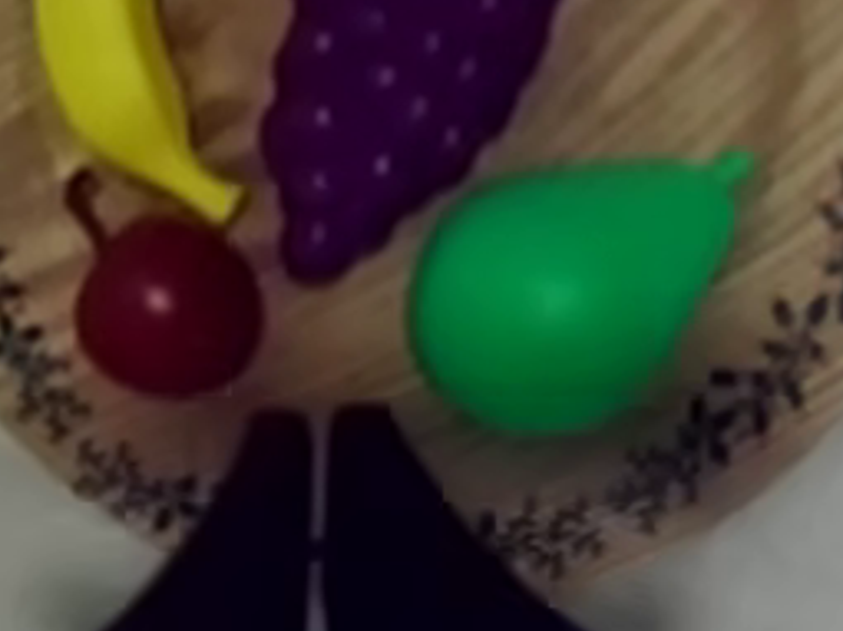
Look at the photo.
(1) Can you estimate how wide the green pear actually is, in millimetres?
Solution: 75 millimetres
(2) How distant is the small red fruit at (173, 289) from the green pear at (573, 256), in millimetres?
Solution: 103 millimetres
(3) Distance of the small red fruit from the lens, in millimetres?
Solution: 329 millimetres
